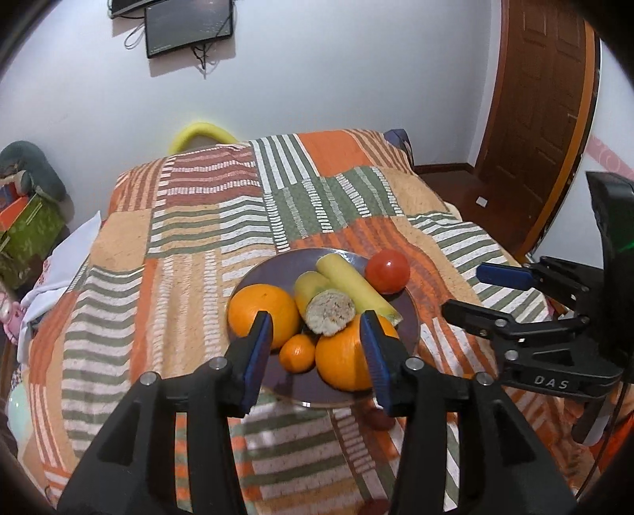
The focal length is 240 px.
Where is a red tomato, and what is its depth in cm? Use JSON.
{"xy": [387, 271], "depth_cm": 24.2}
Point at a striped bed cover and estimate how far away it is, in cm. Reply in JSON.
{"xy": [190, 253], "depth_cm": 31.0}
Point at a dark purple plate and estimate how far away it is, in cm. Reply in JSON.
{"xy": [408, 317], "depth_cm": 23.4}
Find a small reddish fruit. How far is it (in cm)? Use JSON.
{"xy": [380, 420], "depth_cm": 17.1}
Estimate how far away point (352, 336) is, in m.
0.162
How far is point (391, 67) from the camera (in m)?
1.053
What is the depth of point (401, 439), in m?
0.154
